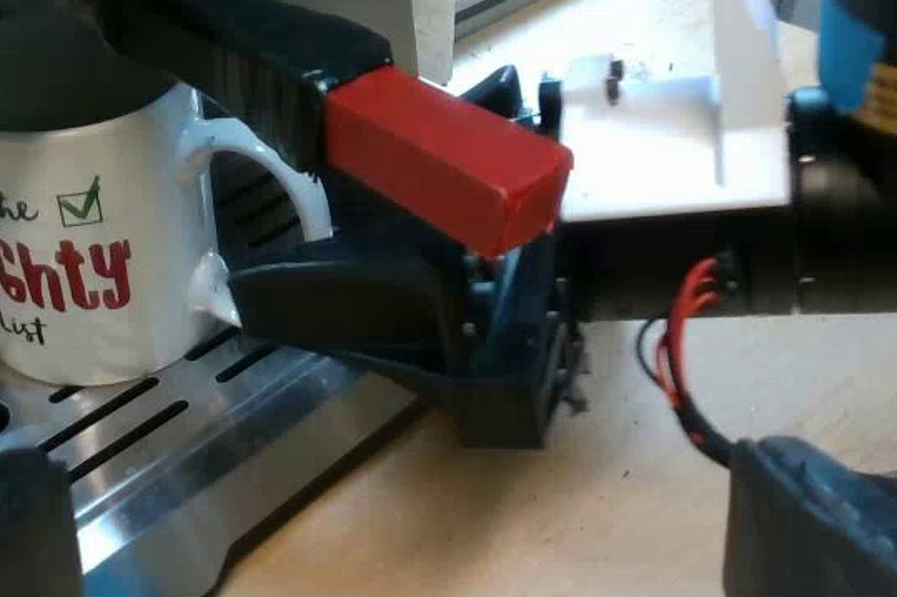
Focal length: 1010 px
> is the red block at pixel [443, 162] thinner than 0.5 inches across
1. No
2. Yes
1
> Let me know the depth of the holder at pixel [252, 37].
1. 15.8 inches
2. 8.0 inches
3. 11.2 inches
2
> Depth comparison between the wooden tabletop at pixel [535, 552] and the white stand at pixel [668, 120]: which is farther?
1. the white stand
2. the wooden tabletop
2
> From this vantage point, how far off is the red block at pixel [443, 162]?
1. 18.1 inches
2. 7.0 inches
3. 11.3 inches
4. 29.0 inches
2
